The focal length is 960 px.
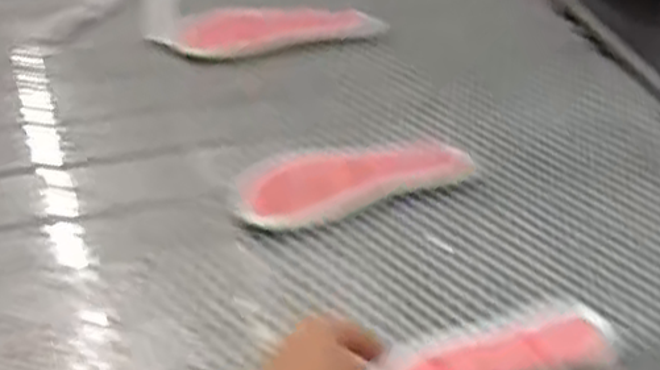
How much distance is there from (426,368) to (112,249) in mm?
297

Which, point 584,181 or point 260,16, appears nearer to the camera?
point 584,181

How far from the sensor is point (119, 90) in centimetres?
100.3

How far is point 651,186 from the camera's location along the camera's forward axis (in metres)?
0.955

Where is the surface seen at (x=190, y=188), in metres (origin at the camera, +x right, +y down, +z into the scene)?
(-0.131, 0.004, 0.896)

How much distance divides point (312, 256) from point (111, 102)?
29.7cm

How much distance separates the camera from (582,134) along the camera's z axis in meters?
0.968

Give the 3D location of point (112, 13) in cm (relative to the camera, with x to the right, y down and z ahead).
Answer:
(-25.4, -20.0, 110.5)

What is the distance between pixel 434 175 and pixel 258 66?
0.231 metres

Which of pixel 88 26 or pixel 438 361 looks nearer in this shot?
pixel 438 361

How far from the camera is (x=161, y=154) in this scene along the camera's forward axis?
929 millimetres

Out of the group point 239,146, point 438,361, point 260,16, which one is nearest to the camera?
point 438,361

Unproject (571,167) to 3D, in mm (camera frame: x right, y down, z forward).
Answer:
(234, -17, 946)

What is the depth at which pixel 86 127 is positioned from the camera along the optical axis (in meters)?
0.954

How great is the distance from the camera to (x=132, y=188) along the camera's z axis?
893 millimetres

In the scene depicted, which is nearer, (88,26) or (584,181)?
(584,181)

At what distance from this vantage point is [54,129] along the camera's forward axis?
3.066 feet

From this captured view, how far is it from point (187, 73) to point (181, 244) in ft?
0.789

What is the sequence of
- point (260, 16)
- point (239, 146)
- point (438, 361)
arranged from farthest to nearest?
point (260, 16) > point (239, 146) > point (438, 361)

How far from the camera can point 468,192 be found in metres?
0.900

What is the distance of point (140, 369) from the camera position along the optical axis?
0.727 metres

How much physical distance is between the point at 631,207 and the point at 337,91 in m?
0.304

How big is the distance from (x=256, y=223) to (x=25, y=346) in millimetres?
219
